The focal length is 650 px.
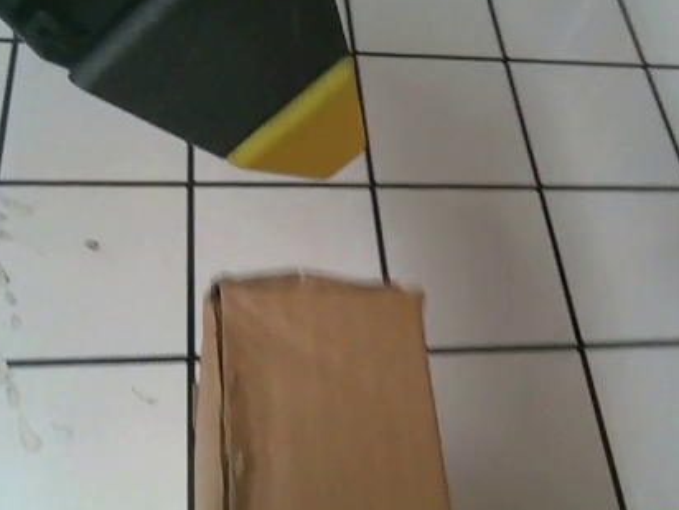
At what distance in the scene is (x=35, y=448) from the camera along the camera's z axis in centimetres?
27.1

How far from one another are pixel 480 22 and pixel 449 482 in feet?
1.006

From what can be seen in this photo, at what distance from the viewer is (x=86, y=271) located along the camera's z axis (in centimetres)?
31.7

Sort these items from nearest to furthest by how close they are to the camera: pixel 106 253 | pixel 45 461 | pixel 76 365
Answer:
pixel 45 461, pixel 76 365, pixel 106 253

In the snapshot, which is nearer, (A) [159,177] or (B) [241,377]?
(B) [241,377]

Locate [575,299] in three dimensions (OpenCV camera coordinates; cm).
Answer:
(12.8, 2.5, 35.6)

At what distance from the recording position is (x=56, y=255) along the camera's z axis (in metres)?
0.319

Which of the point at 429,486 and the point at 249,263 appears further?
the point at 249,263

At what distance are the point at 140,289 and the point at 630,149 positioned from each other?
30.7 cm

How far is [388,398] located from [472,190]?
0.261 meters

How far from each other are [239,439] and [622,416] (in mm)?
259

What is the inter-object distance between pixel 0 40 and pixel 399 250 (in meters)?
0.259

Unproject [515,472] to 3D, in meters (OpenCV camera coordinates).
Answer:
(0.083, 0.103, 0.301)

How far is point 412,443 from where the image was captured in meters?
0.134

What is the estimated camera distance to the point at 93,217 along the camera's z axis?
33.3 centimetres

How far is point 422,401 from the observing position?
0.456 ft

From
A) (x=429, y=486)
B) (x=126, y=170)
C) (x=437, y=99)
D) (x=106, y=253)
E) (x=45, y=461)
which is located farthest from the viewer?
(x=437, y=99)

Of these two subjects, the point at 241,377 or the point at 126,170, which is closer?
the point at 241,377

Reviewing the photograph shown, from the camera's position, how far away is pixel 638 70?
454mm

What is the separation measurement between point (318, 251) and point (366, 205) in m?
0.041

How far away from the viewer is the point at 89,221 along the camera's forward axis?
1.085 feet

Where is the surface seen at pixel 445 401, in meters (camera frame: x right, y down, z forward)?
(0.052, 0.072, 0.314)

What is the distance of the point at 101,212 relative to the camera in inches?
13.19
